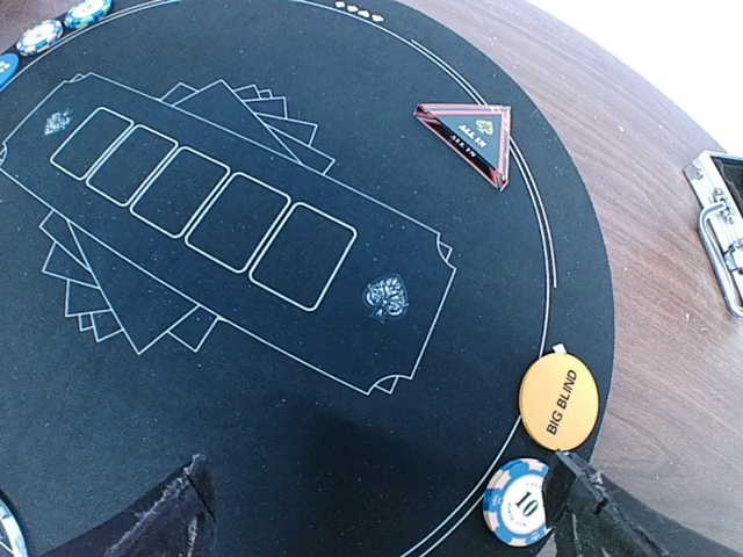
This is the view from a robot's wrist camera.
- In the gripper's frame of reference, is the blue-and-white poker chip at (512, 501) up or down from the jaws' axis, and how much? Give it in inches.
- Down: 2.4 in
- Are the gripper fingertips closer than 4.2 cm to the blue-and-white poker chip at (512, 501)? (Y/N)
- N
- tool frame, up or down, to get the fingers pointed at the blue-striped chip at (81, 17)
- Up
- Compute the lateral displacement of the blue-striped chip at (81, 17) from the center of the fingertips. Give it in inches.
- Left: 9.1 in
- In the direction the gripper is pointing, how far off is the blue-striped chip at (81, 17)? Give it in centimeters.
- About 19.7 cm
